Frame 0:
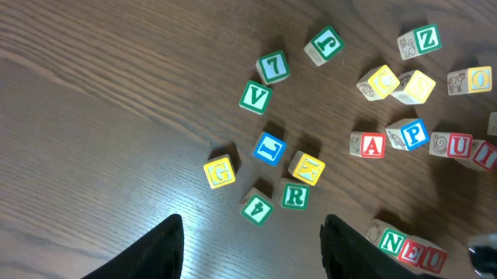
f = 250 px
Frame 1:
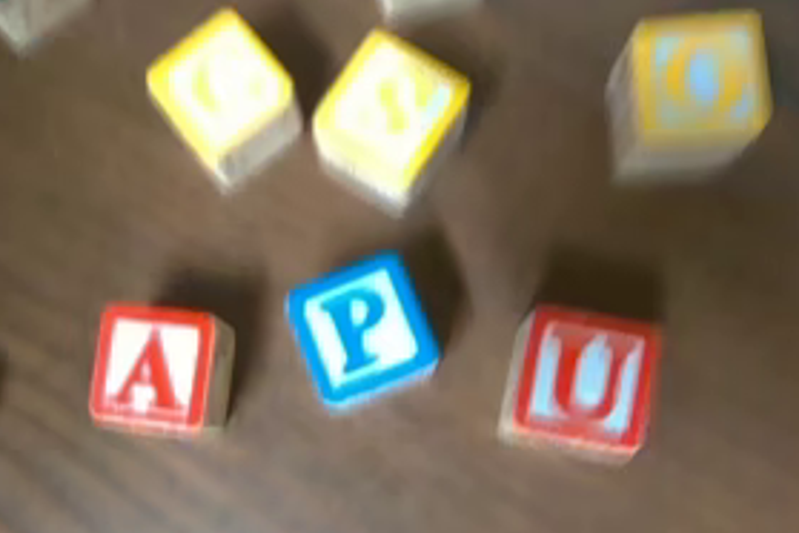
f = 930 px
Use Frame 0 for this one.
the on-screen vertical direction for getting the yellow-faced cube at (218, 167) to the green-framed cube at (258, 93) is up
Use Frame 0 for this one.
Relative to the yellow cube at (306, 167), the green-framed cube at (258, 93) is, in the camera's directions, 57 millimeters left, 85 millimeters up and 9 millimeters back.
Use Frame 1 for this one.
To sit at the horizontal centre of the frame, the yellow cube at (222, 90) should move right.
